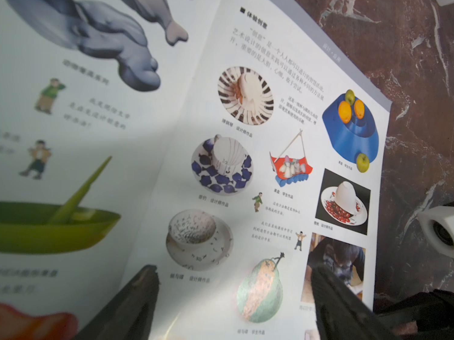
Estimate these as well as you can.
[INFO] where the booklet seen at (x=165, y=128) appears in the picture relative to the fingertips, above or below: above
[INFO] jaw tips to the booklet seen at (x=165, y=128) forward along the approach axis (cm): 4
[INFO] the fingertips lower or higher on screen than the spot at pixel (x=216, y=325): higher
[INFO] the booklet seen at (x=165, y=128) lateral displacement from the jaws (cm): left 4
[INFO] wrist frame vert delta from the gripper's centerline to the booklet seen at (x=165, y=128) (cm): up 5
